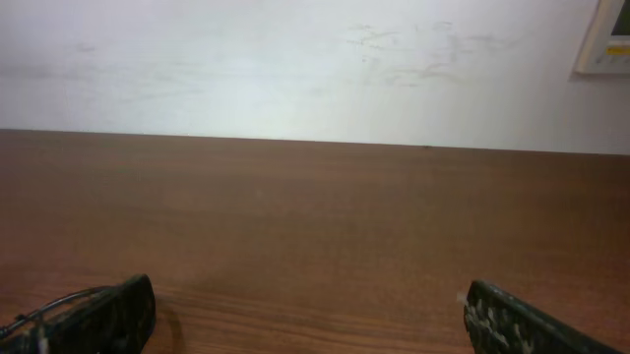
- What's nearer the camera in this picture, the point located at column 605, row 40 or the spot at pixel column 497, row 227?
- the spot at pixel column 497, row 227
- Taking depth into account, what's the distance between the spot at pixel column 319, row 163 and the point located at column 605, row 40? No need to be exact.
- approx. 47 centimetres
- Estimate the distance from the camera to the spot at pixel column 154, row 219. No need to be exact.
- approx. 42 centimetres
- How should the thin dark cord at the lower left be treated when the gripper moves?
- Move slowly and keep it clear of the fingers so it doesn't get pinched or pulled.
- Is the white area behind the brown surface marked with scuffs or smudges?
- Yes, it has several faint grey marks on it.
- From the camera, how far is the spot at pixel column 277, row 206? No need to be exact.
- approx. 44 centimetres
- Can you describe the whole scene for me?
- A bare brown surface with a wood-like grain fills most of the view, with a scuffed white surface behind it. Dark gripper fingers reach in from the two lower corners, and a thin dark cable shows by the left one. Part of a pale device or panel is visible at the upper right.
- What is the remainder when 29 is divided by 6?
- The remainder is 5.
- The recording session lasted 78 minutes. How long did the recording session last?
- The recording session lasted 78 minutes.
